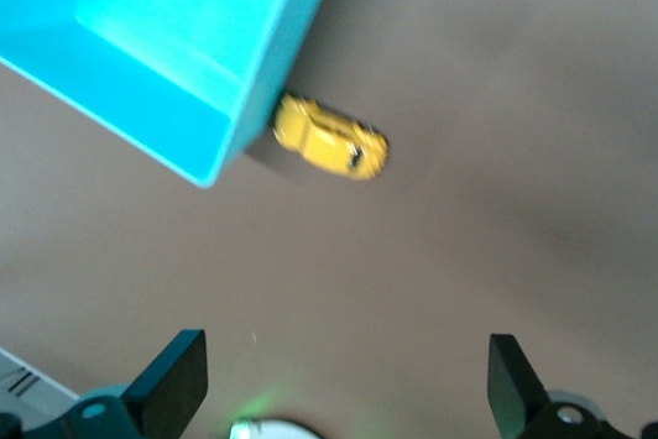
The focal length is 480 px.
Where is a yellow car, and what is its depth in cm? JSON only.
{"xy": [343, 146], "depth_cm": 42.7}
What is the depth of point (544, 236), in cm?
44.4
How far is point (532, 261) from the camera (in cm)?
45.8
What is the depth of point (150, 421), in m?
0.115
